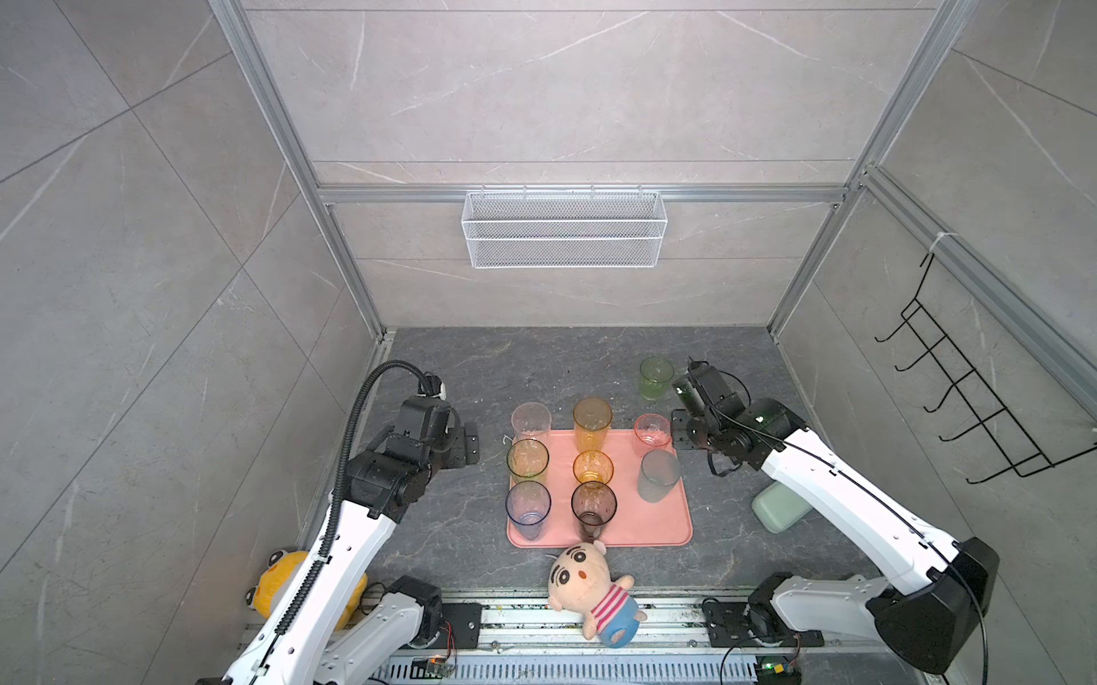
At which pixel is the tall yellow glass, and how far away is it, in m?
(591, 427), 0.854 m
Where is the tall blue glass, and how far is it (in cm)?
(529, 511), 85.7 cm
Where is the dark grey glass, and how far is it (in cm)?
(592, 511), 86.6 cm
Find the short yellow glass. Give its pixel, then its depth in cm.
(590, 464), 91.0 cm
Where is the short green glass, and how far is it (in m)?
(653, 383), 1.015 m
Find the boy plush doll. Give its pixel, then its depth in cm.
(581, 571), 72.8 cm
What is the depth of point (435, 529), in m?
0.862
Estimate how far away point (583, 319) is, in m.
1.254
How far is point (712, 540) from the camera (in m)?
0.853
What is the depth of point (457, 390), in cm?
109.8
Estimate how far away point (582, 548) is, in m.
0.770
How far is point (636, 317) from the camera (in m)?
1.251
